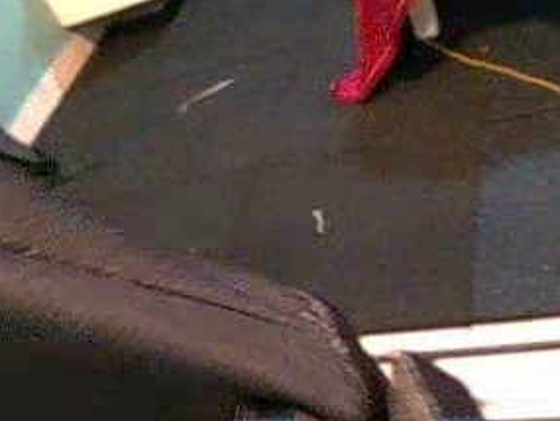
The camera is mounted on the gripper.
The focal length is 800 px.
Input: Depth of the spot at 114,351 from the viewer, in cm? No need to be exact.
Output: approximately 9 cm
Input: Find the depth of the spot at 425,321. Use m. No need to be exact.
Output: approximately 1.14 m
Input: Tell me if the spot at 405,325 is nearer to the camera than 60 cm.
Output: no
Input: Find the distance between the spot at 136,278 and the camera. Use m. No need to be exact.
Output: approximately 0.10 m
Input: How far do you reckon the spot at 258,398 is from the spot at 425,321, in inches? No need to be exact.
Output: approximately 43 in
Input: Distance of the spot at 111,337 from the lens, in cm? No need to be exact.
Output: approximately 9 cm
